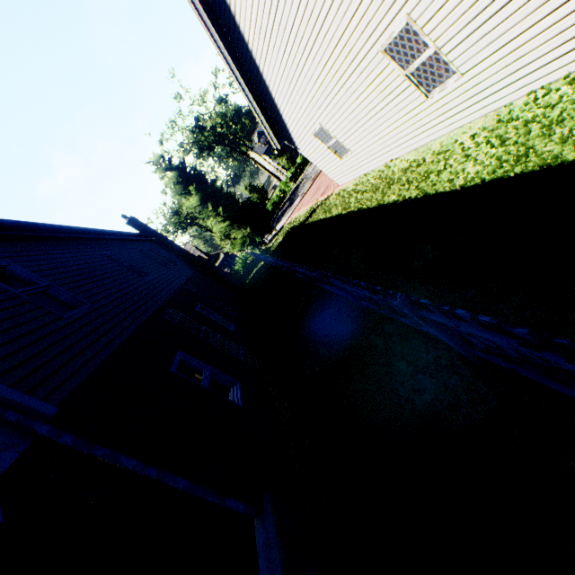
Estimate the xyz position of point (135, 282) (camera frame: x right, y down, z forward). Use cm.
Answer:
(-463, -15, 874)

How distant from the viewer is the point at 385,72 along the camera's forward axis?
6.58 m

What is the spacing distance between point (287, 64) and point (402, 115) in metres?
3.65

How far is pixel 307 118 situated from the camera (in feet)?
33.4

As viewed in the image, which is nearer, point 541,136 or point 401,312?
point 401,312

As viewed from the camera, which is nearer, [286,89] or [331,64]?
[331,64]

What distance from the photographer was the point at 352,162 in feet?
36.2

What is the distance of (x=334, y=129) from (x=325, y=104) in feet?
3.46

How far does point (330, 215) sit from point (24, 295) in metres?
9.57

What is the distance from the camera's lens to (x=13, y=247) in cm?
601

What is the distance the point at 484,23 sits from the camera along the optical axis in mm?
4652

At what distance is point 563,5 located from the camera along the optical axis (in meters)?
3.94

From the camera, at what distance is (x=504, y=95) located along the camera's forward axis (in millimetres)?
5477

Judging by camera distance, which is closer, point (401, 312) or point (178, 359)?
point (401, 312)

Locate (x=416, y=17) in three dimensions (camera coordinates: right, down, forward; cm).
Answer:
(232, -486, 517)

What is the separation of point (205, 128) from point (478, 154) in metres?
48.1

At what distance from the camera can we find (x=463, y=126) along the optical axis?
21.8 feet

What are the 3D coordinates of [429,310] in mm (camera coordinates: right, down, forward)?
(1352, 219, 2746)

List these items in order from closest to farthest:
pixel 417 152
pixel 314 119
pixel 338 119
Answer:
pixel 417 152 → pixel 338 119 → pixel 314 119

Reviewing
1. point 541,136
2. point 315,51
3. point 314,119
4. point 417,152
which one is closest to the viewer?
point 541,136

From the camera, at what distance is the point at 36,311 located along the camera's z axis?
4.50 m

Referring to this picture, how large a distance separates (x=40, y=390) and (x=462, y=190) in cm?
679

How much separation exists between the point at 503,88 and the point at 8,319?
9.02 meters
